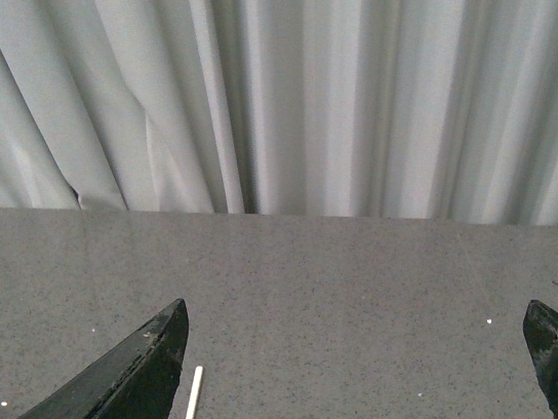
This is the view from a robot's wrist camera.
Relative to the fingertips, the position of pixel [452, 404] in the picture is lower.
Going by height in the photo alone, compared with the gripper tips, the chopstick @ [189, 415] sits lower.
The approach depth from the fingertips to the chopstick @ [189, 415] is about 16 cm.
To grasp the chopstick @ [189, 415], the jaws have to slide left.
